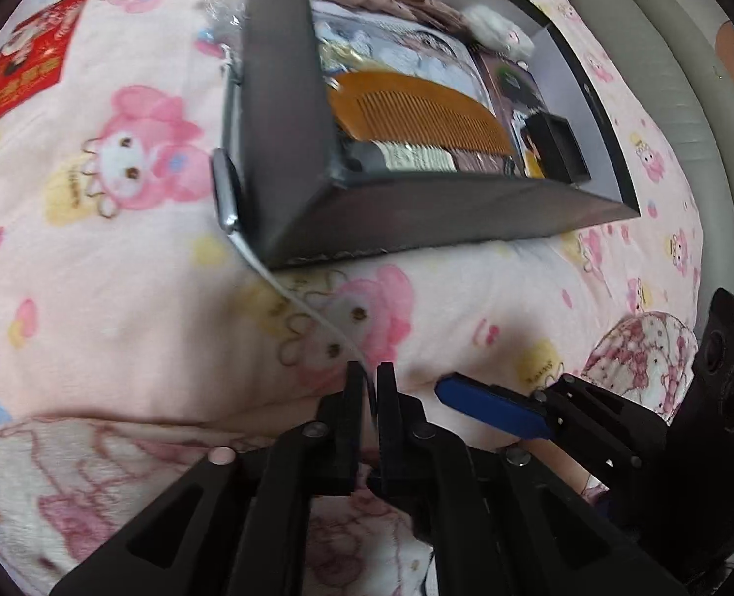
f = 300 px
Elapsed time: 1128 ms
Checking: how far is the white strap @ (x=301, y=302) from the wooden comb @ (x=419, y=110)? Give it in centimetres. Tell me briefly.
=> The distance separating the white strap @ (x=301, y=302) and the wooden comb @ (x=419, y=110) is roughly 10.9 centimetres.
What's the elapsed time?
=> The elapsed time is 1128 ms.
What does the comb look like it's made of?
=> The comb looks like it's made of wood.
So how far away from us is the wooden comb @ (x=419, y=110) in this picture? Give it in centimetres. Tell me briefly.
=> The estimated depth of the wooden comb @ (x=419, y=110) from the camera is 12.4 centimetres.
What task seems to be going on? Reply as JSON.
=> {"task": "handling a thin strap or cord beside an open box"}
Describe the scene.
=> A black robotic gripper holds a thin, pale strap or cord over a bed-like surface covered in pink cartoon-print fabric. Beyond it is an open dark box filled with small items, including an orange-brown comb. Part of a red printed item is visible at the upper left.
